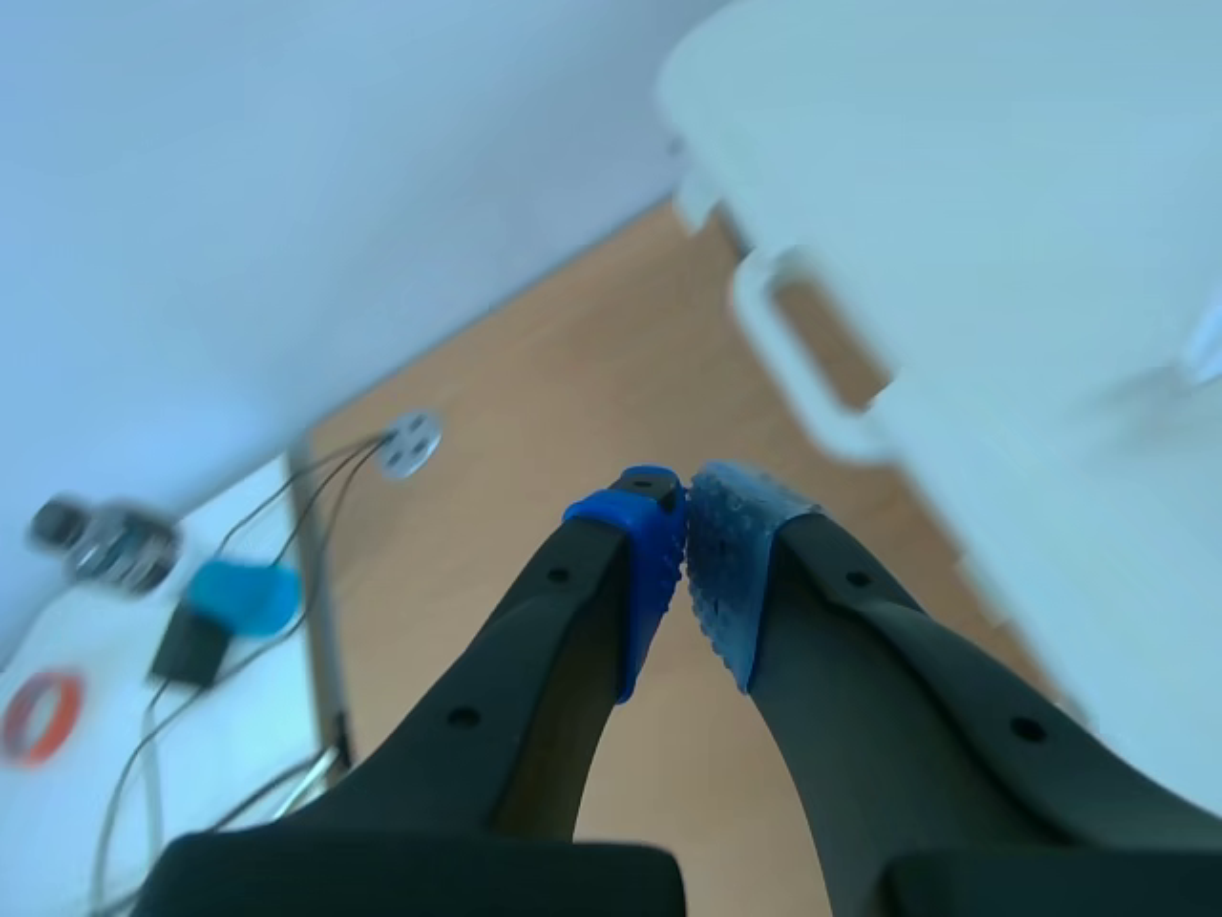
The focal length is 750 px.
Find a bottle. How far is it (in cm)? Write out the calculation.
Location: (121, 545)
Edges: (95, 582), (114, 500)
Apparent size = √((114 − 95)² + (582 − 500)²) = 84 px
Physical size ≈ 6.7 cm
Depth = focal length × physical size / apparent size = 750 × 6.7 / 84 = 59.8 cm
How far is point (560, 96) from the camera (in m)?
0.662
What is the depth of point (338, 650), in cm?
67.5
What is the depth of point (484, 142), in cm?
67.0
